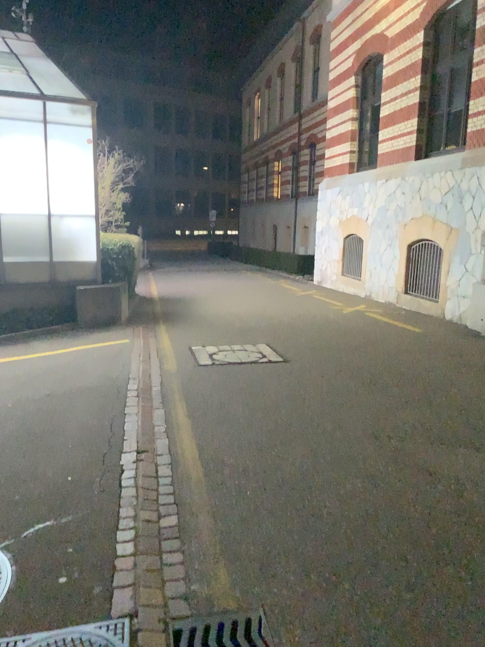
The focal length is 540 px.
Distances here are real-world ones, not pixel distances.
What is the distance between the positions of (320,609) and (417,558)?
61cm

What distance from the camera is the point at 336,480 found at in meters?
3.35

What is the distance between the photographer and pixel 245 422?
436cm

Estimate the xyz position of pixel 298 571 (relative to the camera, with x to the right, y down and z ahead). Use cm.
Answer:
(26, 117, 247)

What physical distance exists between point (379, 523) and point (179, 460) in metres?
1.40

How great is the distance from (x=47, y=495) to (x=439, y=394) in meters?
3.47

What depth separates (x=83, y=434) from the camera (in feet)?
13.4

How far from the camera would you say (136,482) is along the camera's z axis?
330 centimetres

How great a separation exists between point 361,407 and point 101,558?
9.04 feet

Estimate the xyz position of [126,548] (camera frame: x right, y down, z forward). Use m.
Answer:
(-0.56, 1.13, 2.61)

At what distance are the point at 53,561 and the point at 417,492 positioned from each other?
6.68 feet

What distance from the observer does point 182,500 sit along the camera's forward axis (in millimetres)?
3115

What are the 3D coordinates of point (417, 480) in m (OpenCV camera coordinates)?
(1.09, 1.02, 3.34)

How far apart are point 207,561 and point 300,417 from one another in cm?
204

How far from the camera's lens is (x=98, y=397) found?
4949mm

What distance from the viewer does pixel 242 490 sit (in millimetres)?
3240

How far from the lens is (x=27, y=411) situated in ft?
15.2

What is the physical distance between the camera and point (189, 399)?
4.88m
